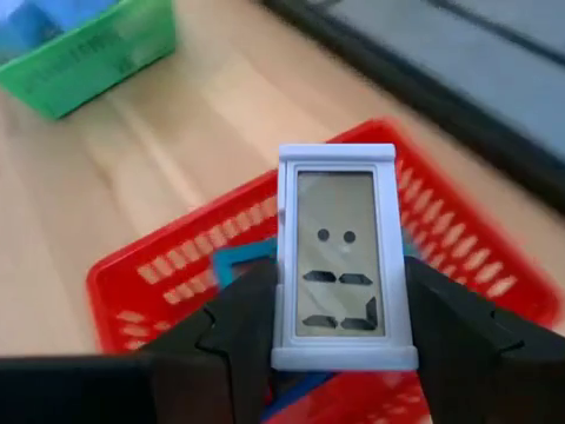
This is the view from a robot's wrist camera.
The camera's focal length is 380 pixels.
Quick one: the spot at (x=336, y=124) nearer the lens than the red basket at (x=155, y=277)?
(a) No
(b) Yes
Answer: a
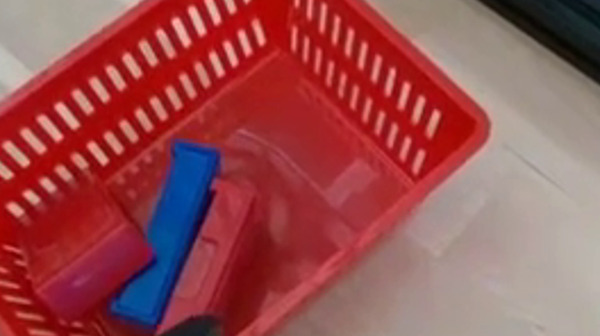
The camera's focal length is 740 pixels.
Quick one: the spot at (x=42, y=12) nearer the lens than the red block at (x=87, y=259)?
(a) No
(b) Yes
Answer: a
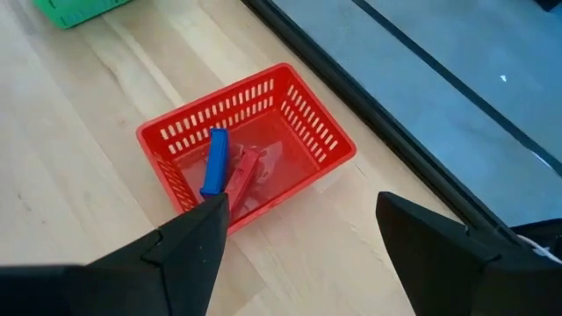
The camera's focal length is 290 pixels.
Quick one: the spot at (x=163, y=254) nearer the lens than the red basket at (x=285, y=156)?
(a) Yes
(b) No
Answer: a
